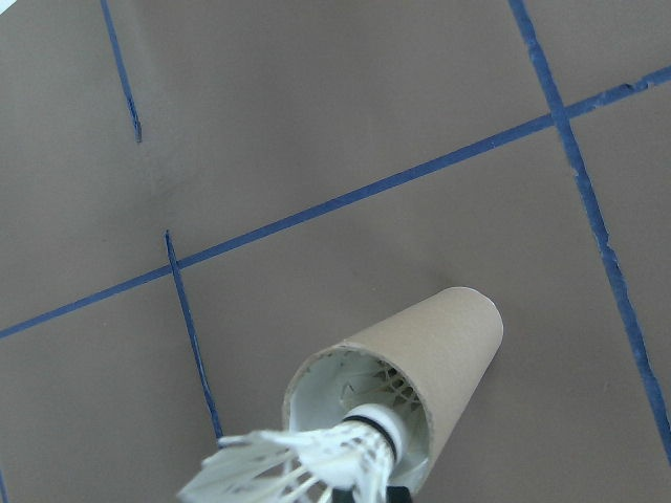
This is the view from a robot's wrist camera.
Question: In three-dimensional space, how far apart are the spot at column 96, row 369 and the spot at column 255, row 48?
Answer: 40.8 cm

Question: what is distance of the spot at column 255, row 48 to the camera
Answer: 47.9 cm

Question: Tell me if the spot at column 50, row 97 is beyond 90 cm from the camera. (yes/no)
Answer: No

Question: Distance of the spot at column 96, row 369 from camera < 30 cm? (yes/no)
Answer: No

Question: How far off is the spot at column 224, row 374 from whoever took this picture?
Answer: 50.9 cm

